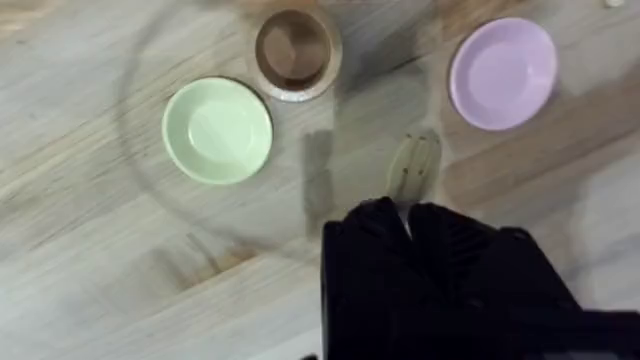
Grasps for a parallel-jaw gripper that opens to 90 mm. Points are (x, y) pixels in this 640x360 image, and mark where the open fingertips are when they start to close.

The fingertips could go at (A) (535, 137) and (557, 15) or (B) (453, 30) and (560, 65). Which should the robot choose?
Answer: B

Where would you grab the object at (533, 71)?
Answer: [[484, 135], [509, 11]]

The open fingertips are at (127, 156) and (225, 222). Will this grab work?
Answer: No

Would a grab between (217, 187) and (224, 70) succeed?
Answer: Yes

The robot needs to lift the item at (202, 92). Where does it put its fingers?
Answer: [[175, 85], [260, 174]]

